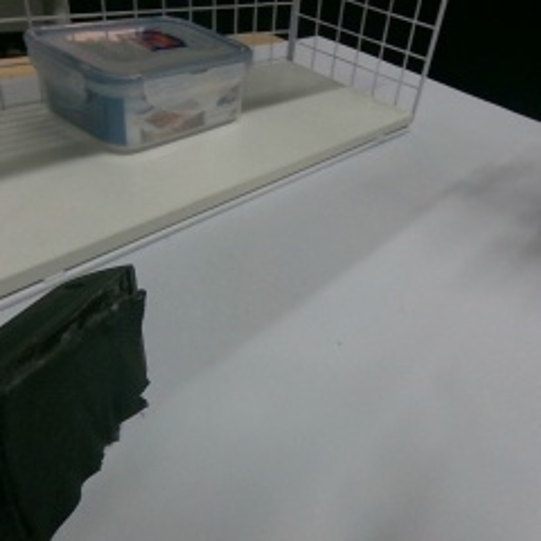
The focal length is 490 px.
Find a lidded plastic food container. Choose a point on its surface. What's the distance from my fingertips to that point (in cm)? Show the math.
Where the fingertips would meet: at (378, 298), depth ≈ 11.2 cm
Lidded plastic food container: at (138, 75), depth ≈ 27.3 cm
Forward = object depth - fingertip depth = 27.3 - 11.2 = 16.1 cm
Right of the fingertips ≈ -11.9 cm
Down from the fingertips ≈ -11.6 cm
Straight-line distance = √(forward² + right² + down²) = √(16.1² + (-11.9)² + (-11.6)²) = 23.1 cm
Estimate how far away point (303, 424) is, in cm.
19.1
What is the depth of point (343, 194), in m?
0.342
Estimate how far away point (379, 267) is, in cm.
28.3
